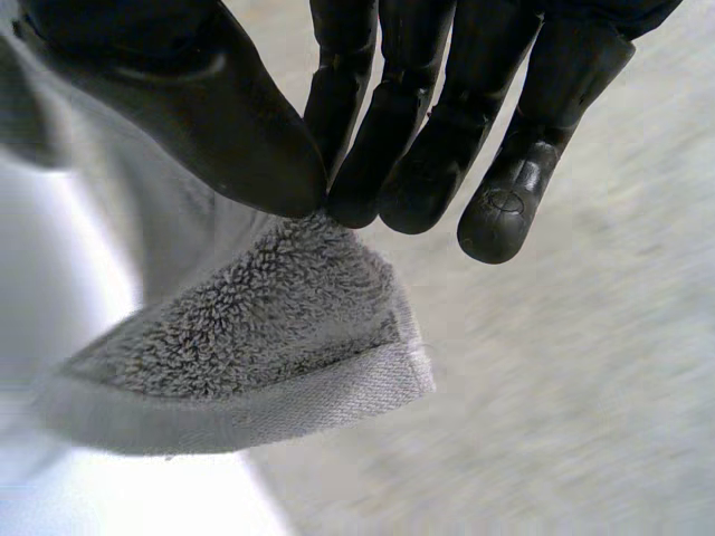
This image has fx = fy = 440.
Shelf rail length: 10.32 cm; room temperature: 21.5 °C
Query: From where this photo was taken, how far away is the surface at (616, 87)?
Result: 578 millimetres
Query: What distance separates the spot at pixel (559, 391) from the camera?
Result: 547 millimetres
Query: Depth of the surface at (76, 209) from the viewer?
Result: 618 millimetres
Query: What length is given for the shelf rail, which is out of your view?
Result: 10.32 cm
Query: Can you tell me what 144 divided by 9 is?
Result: 16
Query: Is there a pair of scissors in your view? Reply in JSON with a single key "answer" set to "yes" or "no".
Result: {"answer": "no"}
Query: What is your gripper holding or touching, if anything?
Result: The corner of a grey towel
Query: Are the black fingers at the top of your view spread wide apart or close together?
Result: Close together
